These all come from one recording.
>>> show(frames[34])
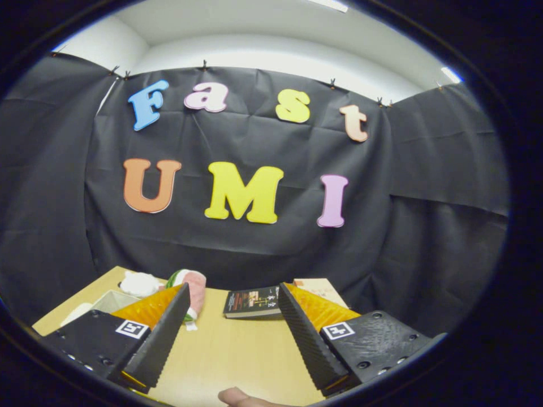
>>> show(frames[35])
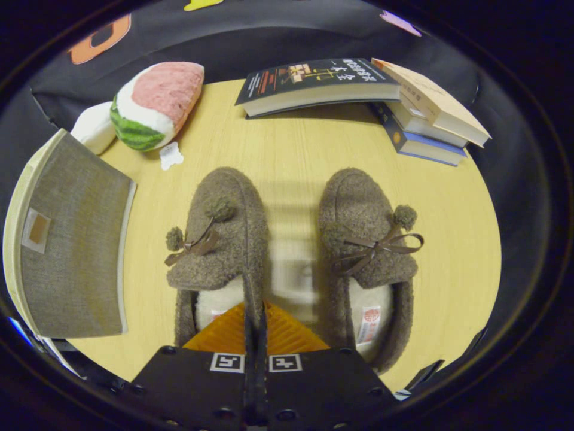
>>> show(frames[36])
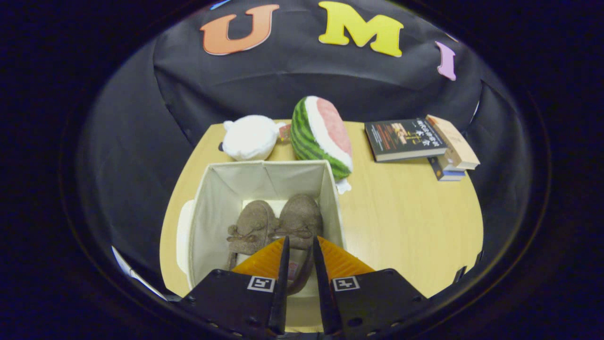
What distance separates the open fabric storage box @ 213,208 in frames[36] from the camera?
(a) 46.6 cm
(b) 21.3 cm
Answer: (b) 21.3 cm
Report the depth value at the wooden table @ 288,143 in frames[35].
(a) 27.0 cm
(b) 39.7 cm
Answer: (a) 27.0 cm
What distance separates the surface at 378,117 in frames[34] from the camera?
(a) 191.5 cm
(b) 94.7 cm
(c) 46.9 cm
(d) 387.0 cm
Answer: (b) 94.7 cm
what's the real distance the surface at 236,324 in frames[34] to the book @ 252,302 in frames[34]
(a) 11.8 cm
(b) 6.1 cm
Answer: (a) 11.8 cm
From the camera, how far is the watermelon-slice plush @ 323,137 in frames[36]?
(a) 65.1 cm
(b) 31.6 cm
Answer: (b) 31.6 cm
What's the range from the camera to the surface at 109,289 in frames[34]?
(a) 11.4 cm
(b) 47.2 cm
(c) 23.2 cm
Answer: (b) 47.2 cm
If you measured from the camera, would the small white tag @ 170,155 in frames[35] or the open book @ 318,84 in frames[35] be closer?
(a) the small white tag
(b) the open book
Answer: (b) the open book
